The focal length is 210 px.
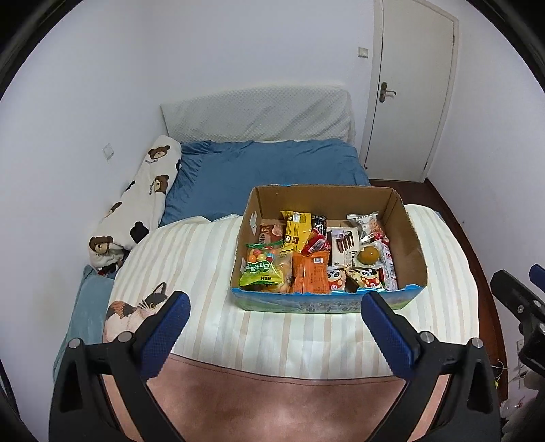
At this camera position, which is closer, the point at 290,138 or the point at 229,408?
the point at 229,408

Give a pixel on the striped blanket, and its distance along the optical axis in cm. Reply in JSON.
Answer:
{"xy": [204, 265], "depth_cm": 44.9}

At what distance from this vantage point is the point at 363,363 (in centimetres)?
30.3

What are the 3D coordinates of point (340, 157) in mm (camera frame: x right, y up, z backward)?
(459, 513, -1330)

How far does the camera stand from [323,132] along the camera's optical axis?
1.545 m

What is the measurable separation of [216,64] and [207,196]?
3.445 feet

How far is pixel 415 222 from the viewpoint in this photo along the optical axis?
18.94 inches

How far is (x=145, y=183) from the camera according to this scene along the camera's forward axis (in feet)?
3.641

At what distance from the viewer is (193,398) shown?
281 millimetres

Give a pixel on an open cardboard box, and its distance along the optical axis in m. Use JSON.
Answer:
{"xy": [410, 235], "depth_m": 0.357}

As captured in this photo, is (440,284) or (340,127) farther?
(340,127)

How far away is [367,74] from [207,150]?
143.9 cm

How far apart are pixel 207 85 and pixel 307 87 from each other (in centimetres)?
76.8

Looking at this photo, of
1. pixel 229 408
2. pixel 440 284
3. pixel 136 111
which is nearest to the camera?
pixel 229 408

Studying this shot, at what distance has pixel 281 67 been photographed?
1205 millimetres

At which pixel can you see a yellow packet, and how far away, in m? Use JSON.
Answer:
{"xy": [298, 228], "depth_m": 0.457}

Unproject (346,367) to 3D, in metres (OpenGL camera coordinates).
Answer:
(0.131, -0.248, -0.305)

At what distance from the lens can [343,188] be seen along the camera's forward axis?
1.453 ft

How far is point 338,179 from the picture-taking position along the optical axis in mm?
1170

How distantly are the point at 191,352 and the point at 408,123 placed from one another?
219.4 centimetres

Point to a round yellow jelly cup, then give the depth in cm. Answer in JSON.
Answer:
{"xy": [369, 255], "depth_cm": 38.7}

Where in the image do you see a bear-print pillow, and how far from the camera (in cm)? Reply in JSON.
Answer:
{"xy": [143, 197], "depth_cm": 104.3}

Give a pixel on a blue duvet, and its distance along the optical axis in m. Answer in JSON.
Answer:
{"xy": [266, 170], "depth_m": 1.296}
